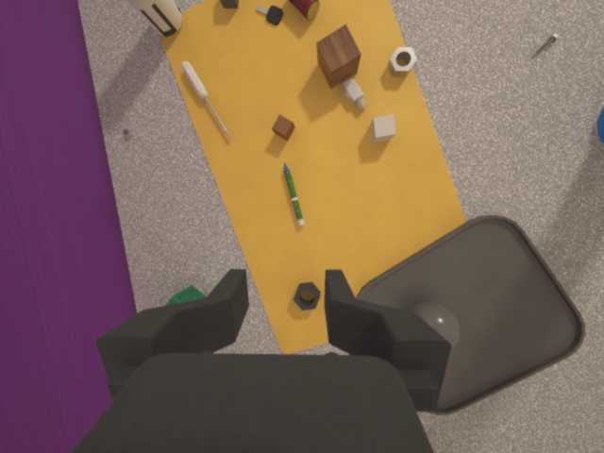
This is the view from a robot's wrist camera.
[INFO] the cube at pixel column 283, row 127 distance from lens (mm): 341
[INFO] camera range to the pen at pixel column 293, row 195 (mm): 361
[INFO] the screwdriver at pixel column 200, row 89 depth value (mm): 361
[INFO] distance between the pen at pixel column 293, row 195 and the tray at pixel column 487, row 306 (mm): 346
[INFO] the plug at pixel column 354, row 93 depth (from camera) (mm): 337
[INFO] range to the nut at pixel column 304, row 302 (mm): 373
